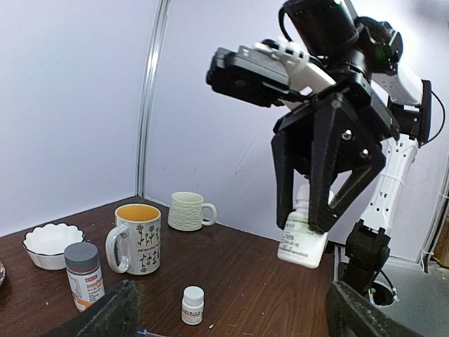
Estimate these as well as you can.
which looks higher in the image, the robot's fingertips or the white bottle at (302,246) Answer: the white bottle at (302,246)
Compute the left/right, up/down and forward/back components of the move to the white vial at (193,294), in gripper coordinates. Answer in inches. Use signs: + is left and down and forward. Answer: [2.2, 7.7, 5.8]
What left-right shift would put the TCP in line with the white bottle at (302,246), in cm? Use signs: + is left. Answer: -4.2
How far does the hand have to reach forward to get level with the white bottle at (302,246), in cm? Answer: 4.4
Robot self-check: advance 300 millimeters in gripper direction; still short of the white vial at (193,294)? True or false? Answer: false
